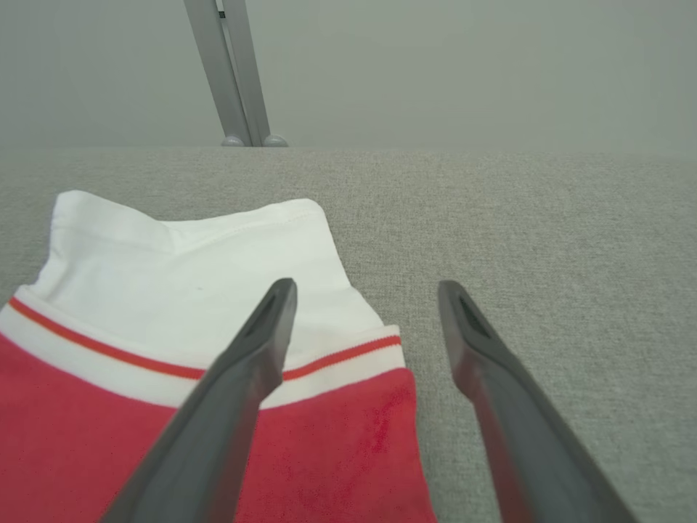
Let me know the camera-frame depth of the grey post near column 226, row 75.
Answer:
About 516 mm from the camera.
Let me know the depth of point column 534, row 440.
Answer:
About 62 mm from the camera.
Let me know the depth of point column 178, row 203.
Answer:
About 220 mm from the camera.
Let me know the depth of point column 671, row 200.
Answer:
About 222 mm from the camera.
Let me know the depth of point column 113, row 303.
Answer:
About 149 mm from the camera.
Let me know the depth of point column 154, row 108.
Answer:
About 552 mm from the camera.
